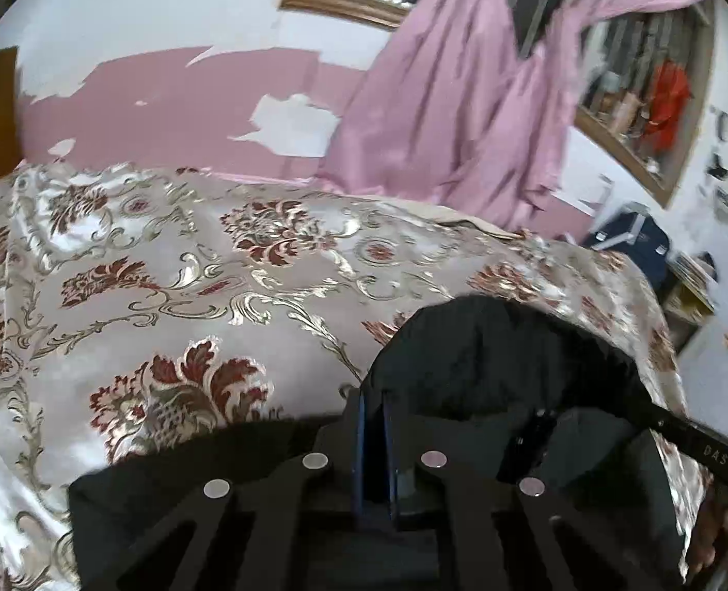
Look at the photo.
range to the spot at column 177, row 557: 1.6 in
direct distance the spot at column 434, row 190–the spot at column 259, row 245: 21.1 in
farther from viewpoint the spot at column 434, row 190 vs the spot at column 135, row 180: the spot at column 434, row 190
